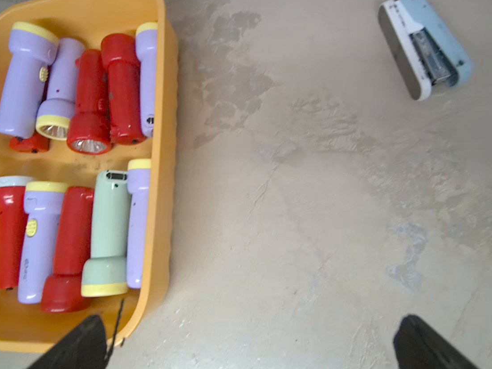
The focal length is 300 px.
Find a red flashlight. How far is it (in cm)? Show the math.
Position in the image: (119, 43)
Edges: (117, 33), (130, 144)
Apparent size = sqrt((130 - 117)**2 + (144 - 33)**2) = 112 px
Real size ~ 12.5 cm
Distance = focal length * real size / apparent size = 300 * 12.5 / 112 = 33.5 cm
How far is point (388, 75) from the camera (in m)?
0.321
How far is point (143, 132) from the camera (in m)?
0.343
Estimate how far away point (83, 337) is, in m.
0.085
